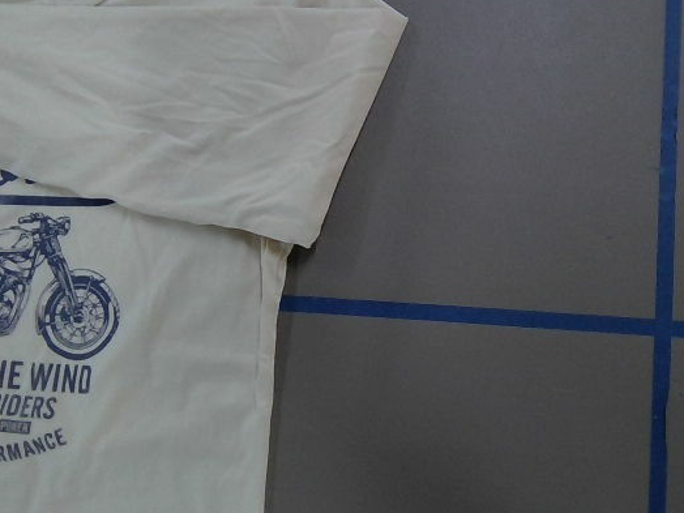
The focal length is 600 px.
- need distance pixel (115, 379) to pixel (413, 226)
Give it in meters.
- approximately 0.202 m
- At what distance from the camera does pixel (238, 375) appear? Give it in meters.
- approximately 0.365 m
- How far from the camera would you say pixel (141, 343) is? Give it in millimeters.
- approximately 372 mm
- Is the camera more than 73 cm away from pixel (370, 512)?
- nope
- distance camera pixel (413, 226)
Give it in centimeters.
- approximately 36.8 cm
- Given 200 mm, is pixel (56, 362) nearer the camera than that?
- nope
